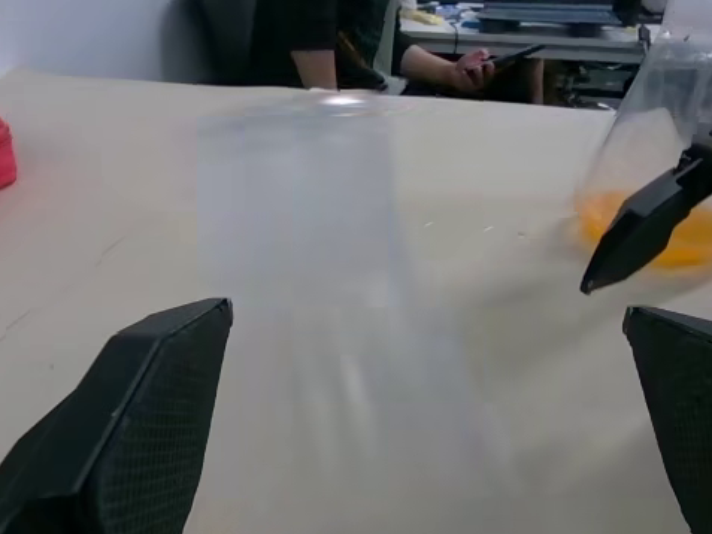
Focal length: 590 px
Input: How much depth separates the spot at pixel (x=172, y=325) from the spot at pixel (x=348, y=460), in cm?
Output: 13.1 centimetres
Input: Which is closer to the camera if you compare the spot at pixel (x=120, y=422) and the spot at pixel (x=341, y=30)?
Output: the spot at pixel (x=120, y=422)
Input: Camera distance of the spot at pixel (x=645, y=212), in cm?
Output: 20.7 centimetres
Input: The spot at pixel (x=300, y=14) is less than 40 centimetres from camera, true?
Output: no
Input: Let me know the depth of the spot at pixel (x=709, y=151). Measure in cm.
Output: 20.8 centimetres
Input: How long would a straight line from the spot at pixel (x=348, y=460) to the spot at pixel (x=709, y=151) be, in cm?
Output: 17.5 centimetres
